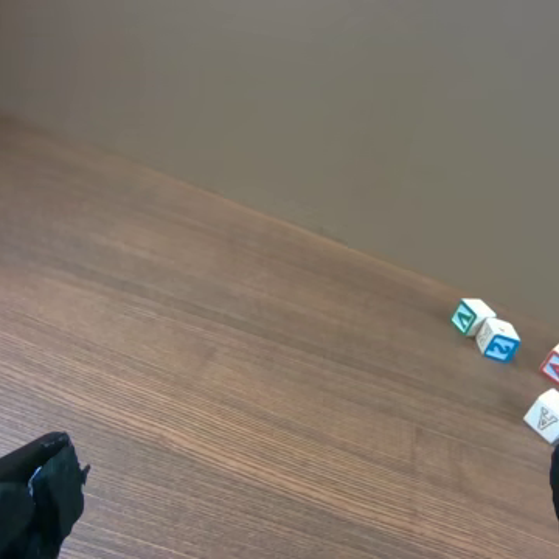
Question: If we only count the gripper's forward direction, how far is the pale wooden cube at (552, 413) from the fingertips?
Answer: 10.3 inches

Question: Align with the pale wooden cube at (552, 413): left or right?
Answer: right

